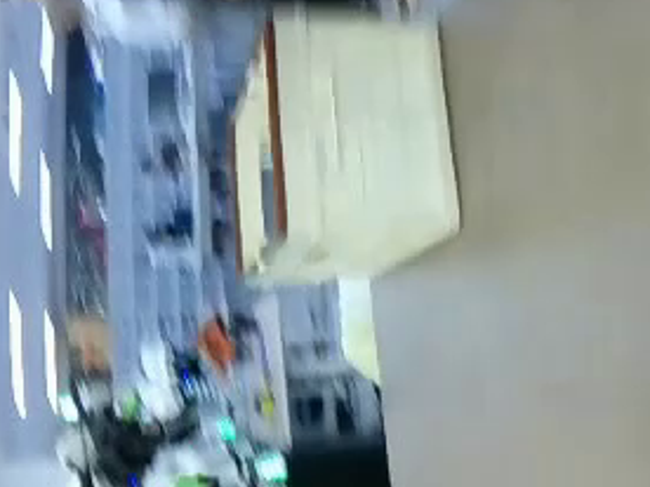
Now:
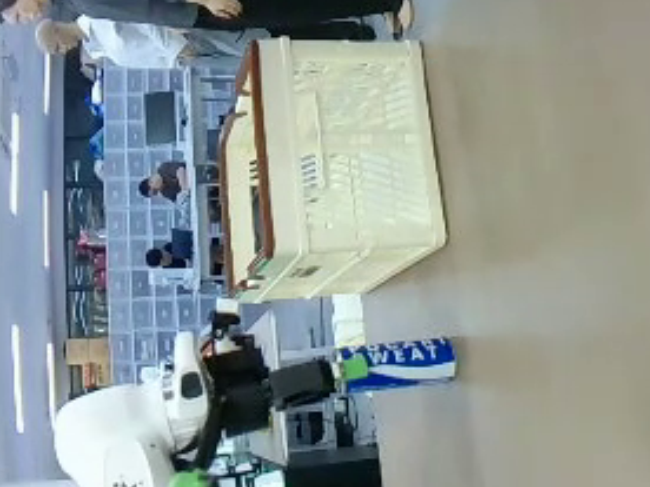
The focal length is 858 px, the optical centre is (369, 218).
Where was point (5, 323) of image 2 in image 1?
[6, 302]
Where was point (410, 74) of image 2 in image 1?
[427, 60]
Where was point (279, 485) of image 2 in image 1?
[280, 471]
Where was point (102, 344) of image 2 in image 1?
[103, 325]
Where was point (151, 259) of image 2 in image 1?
[153, 240]
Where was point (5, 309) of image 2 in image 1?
[6, 288]
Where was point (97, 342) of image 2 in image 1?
[98, 323]
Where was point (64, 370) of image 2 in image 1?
[65, 351]
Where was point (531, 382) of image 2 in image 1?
[545, 374]
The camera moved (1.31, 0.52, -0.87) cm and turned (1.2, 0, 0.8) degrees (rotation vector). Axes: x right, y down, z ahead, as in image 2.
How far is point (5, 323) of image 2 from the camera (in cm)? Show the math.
Match in image 1: (6, 302)
Lens distortion: too large to triangulate
Depth ~ 450.5 cm
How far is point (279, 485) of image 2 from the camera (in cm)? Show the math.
Match in image 1: (280, 471)
Lens distortion: too large to triangulate
Depth ~ 260.0 cm
